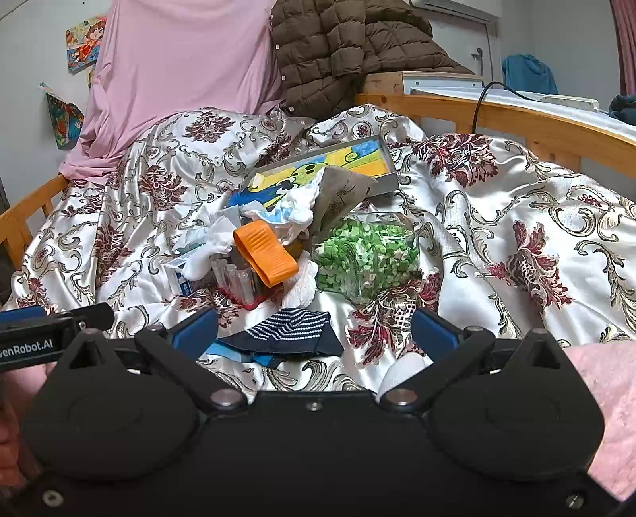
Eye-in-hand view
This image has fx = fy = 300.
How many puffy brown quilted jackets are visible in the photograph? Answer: One
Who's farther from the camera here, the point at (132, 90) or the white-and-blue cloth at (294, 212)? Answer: The point at (132, 90).
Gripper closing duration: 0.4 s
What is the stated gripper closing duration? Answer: 0.4 s
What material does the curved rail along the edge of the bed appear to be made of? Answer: Wood
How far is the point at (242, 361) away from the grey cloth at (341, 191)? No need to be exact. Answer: Approximately 28 cm.
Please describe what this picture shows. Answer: A black robotic gripper with blue pads faces a bed with a floral-patterned cover, on which lie a pile of assorted items including a bright orange object, a clear container of green and white pieces, striped dark fabric and a colourful picture, with a pink cloth and a brown quilted jacket behind.
